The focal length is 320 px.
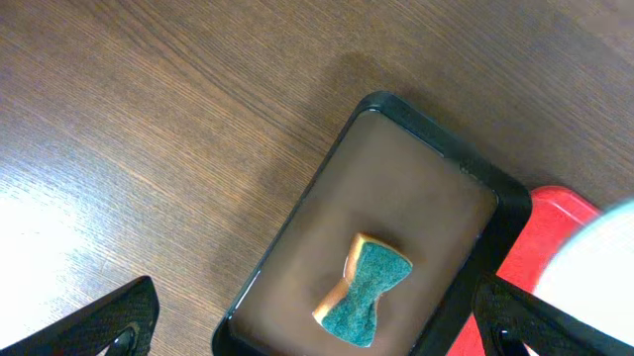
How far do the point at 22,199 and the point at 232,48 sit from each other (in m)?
0.229

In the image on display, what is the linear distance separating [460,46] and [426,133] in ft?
0.332

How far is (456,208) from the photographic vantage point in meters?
0.325

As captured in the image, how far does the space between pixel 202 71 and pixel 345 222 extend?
0.639ft

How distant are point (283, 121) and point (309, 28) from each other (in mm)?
94

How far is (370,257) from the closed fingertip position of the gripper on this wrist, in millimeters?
200

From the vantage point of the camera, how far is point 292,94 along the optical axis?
307mm

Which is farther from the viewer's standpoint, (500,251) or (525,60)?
(525,60)

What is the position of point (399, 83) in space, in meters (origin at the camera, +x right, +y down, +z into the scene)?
(0.080, -0.095, 0.320)

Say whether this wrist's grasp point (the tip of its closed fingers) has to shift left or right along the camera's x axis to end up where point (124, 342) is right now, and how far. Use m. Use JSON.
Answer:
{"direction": "left", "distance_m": 0.049}

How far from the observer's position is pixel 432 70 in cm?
32.4

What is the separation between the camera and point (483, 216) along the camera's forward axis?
328 mm

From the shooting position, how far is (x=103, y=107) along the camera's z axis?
287 millimetres

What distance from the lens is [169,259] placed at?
294 mm

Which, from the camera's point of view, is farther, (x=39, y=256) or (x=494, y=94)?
(x=494, y=94)

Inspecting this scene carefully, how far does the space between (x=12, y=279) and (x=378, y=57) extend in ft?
1.281

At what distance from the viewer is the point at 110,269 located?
0.946 ft

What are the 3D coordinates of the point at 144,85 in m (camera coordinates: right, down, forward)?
(-0.160, -0.085, 0.291)

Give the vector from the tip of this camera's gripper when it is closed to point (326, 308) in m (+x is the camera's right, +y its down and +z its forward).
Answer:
(0.007, 0.084, 0.196)

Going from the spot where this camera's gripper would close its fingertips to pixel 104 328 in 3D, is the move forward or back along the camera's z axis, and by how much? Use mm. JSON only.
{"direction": "back", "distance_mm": 23}

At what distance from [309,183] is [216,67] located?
0.454 feet

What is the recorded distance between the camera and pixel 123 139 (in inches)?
11.38

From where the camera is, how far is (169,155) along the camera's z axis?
29.4cm

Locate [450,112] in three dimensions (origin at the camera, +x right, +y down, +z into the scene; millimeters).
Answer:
(133, -68, 326)
